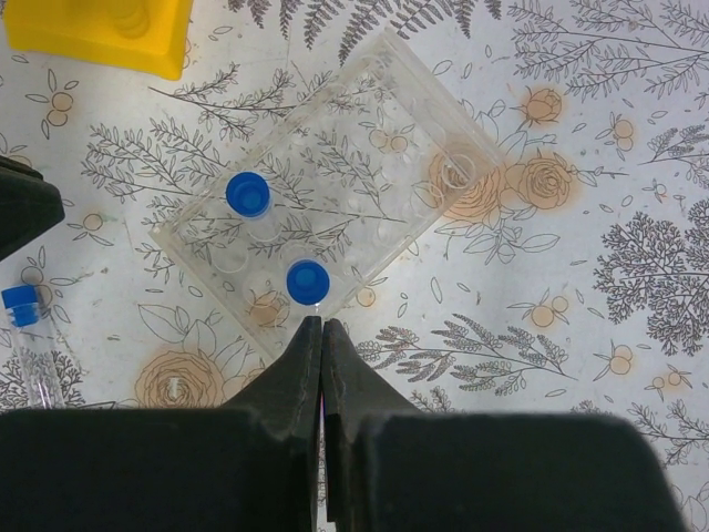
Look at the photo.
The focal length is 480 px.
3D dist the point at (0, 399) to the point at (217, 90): 174 mm
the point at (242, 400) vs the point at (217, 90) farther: the point at (217, 90)
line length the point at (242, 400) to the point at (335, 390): 17 mm
